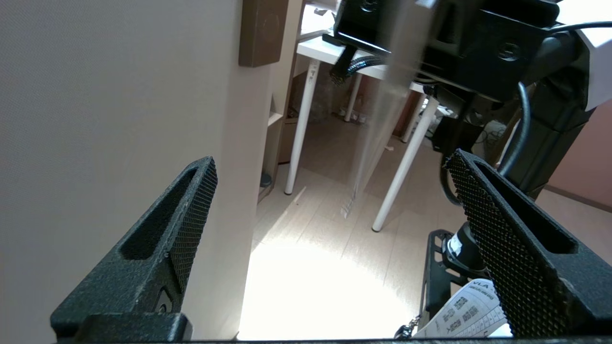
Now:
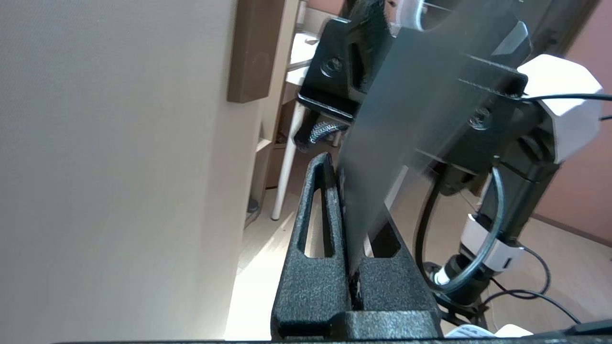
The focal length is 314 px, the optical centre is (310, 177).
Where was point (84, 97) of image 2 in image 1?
[101, 58]
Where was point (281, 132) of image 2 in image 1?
[293, 107]
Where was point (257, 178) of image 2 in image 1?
[269, 153]
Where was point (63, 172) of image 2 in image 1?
[85, 133]
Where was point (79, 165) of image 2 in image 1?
[99, 127]
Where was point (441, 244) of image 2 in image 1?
[454, 217]
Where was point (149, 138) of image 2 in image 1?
[164, 102]
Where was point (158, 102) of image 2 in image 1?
[172, 66]
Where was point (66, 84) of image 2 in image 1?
[83, 45]
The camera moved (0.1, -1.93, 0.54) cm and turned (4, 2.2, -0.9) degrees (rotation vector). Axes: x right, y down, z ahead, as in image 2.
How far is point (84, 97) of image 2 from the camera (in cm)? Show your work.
Same point in image 1: (101, 58)
Lens distortion: small
Without the rotation = (101, 58) rotated by (-4, -2.2, 0.9) degrees = (90, 76)
Parallax in y = 76 - 97 = -21 px
Pixels from centre = 76 - 177 = -101 px
Depth = (focal length * move down - pixels from centre * move ahead) / parallax = (314 * (-1.93) - (-101) * 0.54) / (-21) = (-606.02 - (-54.54)) / (-21) = -551.48 / (-21) = 26.3 cm
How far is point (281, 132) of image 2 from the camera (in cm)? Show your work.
Same point in image 1: (293, 107)
Lens distortion: small
Without the rotation = (293, 107) rotated by (-4, -2.2, 0.9) degrees = (282, 129)
Parallax in y = 129 - 132 = -3 px, too small to triangulate
Depth: about 149.1 cm
